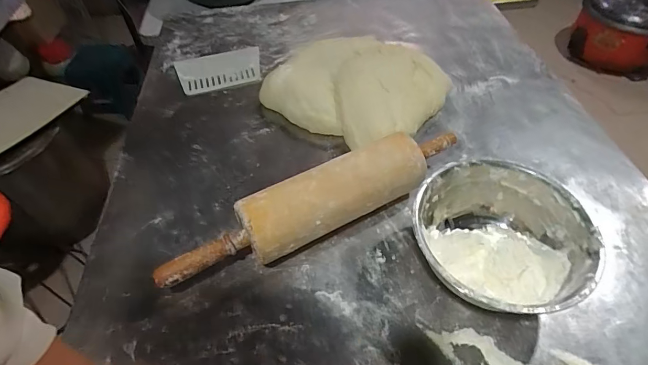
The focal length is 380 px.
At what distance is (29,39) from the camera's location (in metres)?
1.096

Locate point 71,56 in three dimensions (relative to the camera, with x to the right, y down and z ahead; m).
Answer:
(-0.762, -0.379, 1.134)

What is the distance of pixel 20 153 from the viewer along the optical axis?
35.59 inches

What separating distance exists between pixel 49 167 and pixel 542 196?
124.5 centimetres

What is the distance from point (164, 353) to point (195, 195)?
8.10 inches

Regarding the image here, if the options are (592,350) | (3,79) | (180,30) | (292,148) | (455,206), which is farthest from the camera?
(3,79)

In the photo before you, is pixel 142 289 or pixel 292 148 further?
pixel 292 148

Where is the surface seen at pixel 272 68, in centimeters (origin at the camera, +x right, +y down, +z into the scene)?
(-9.2, -20.2, 67.0)

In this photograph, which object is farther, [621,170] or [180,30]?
[180,30]

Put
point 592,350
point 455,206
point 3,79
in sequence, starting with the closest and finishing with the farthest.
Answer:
point 592,350 < point 455,206 < point 3,79

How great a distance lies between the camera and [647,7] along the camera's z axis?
1286mm

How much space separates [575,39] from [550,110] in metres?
1.150

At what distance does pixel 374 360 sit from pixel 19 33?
1317 mm

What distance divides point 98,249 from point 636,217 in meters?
0.676

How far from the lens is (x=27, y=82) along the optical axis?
3.036 ft

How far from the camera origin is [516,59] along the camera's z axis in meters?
0.691

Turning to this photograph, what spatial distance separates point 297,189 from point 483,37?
495mm

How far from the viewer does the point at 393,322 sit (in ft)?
1.397

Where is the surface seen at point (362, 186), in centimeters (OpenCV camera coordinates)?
(4.6, 0.5, 45.1)

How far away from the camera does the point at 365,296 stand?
44.5cm

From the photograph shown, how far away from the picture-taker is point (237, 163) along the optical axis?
1.852 ft

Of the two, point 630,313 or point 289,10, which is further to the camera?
point 289,10

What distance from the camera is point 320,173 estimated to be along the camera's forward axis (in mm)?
457
